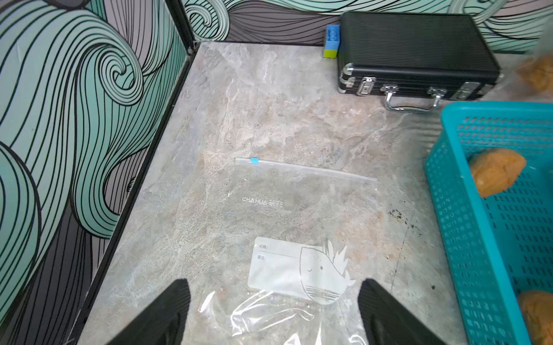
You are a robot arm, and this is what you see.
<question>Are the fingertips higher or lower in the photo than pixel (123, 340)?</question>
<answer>higher</answer>
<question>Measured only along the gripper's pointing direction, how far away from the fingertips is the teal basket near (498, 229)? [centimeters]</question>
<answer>18.1cm</answer>
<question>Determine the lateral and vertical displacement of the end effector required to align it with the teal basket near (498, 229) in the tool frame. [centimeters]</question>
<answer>right by 36.6cm and down by 12.5cm</answer>
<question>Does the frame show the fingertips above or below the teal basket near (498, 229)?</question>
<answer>below</answer>
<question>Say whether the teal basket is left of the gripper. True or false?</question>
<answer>false</answer>
